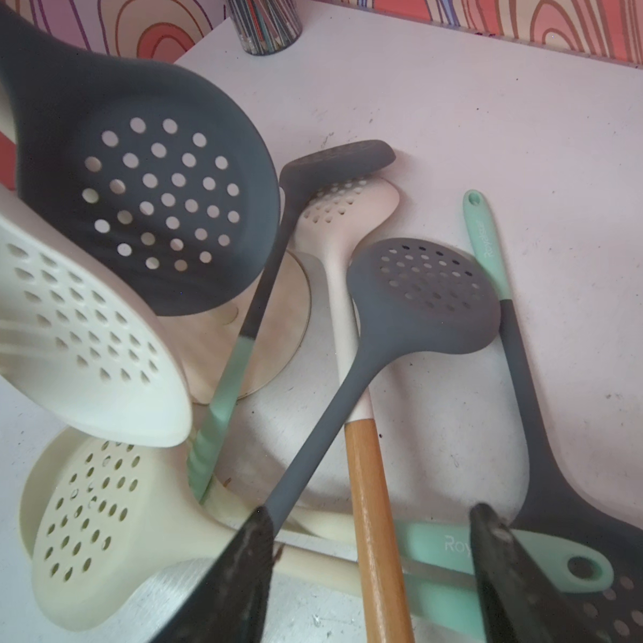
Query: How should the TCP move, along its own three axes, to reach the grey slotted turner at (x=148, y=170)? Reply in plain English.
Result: 10.3 cm left, 7.1 cm up and 11.4 cm forward to reach the grey slotted turner at (x=148, y=170).
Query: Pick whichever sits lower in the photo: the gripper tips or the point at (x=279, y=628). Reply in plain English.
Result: In the photo, the point at (x=279, y=628) appears lower than the gripper tips.
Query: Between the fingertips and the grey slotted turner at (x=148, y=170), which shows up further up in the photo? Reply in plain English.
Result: The grey slotted turner at (x=148, y=170) is further up in the photo.
